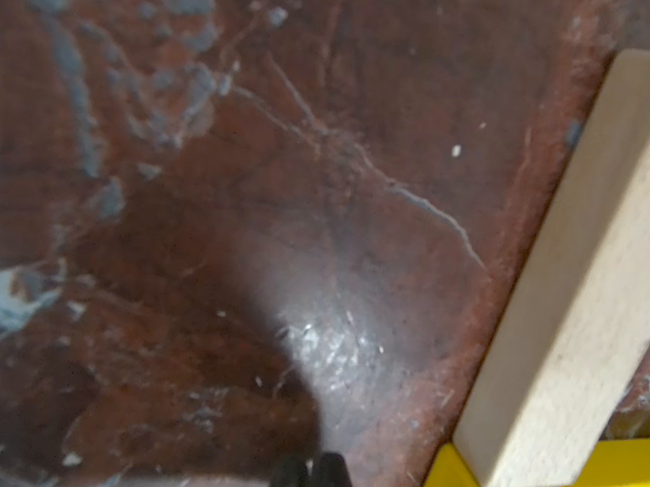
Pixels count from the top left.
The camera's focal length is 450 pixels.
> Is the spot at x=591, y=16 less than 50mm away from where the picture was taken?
no
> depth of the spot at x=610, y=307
Somewhere near 91mm.
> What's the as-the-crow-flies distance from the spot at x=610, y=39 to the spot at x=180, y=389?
Close to 101mm.
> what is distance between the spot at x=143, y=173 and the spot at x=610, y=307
About 90mm apart.
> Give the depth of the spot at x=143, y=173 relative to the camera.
It's 66mm away.
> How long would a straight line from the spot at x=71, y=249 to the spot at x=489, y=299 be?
My estimate is 82mm.
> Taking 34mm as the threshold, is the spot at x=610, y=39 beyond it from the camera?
yes
